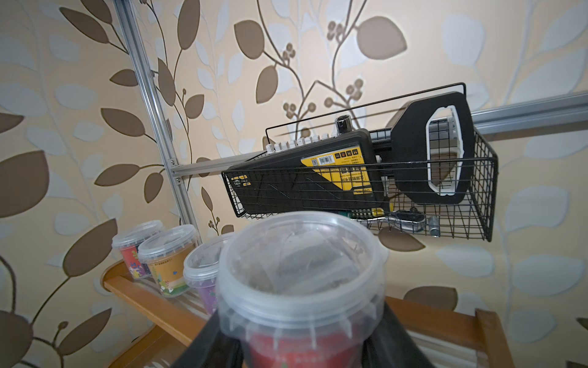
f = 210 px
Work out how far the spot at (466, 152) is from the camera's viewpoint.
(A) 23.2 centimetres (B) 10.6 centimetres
(A) 23.2 centimetres
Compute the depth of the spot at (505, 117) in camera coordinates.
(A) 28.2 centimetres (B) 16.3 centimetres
(A) 28.2 centimetres
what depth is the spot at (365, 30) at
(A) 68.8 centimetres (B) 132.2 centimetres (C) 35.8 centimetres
(C) 35.8 centimetres
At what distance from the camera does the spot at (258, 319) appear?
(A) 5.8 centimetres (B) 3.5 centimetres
(A) 5.8 centimetres
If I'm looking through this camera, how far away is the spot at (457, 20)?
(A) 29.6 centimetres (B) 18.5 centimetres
(A) 29.6 centimetres
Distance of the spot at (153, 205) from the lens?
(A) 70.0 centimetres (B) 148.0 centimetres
(A) 70.0 centimetres
